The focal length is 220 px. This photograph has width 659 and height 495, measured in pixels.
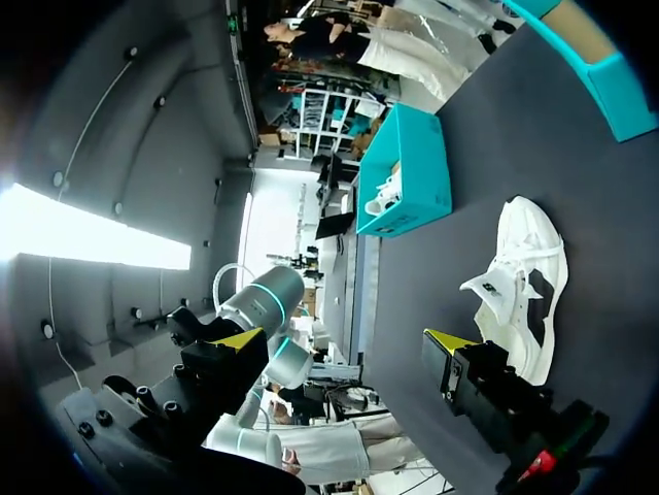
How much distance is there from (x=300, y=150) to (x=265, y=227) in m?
1.93

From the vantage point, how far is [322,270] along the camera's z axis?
224.5 cm

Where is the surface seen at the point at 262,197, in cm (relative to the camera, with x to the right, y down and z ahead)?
(-185.1, -125.0, 443.3)

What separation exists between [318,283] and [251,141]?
3.67m

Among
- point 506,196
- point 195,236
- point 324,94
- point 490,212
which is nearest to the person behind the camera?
point 506,196

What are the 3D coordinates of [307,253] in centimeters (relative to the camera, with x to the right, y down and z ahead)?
(-75.2, -1.6, 421.1)

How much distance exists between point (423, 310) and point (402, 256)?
0.22 m

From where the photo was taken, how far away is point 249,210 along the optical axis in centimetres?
443.0

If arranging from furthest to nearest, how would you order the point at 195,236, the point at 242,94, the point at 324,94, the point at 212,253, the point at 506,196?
1. the point at 212,253
2. the point at 195,236
3. the point at 242,94
4. the point at 324,94
5. the point at 506,196

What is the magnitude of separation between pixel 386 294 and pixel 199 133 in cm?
431.0

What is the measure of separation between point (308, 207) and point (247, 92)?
2755 mm

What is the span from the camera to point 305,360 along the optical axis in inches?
16.15

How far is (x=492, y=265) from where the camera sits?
9.07 inches

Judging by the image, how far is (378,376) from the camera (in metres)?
0.79

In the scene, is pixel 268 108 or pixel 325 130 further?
pixel 325 130

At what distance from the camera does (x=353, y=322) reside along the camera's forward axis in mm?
1275

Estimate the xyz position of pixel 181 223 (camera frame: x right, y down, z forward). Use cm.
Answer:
(-294.4, -55.1, 304.8)

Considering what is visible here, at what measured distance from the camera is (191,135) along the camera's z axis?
2.67 meters

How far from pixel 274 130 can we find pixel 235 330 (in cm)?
482.2

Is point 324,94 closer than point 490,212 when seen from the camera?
No

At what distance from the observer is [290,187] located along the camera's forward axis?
14.833ft

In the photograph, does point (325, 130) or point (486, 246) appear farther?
point (325, 130)

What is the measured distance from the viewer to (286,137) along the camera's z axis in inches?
164.13
